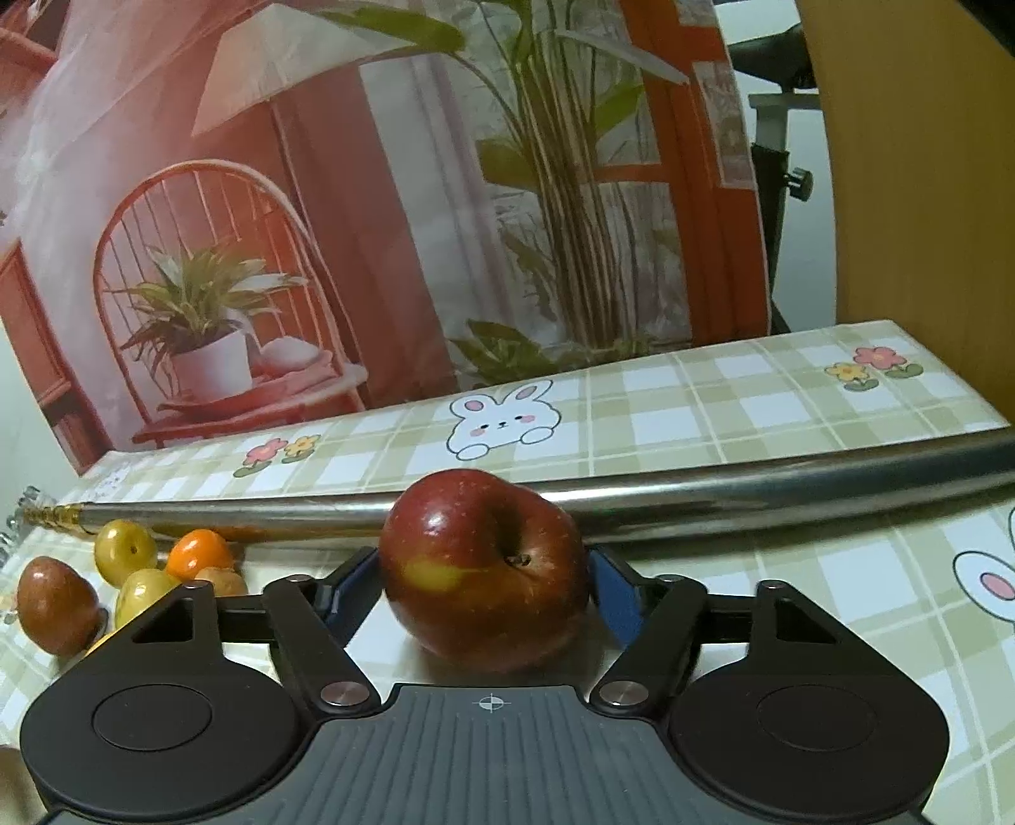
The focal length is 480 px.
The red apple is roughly 58 mm across.
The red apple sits 115 mm from the camera.
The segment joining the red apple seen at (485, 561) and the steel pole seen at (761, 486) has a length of 109 mm.
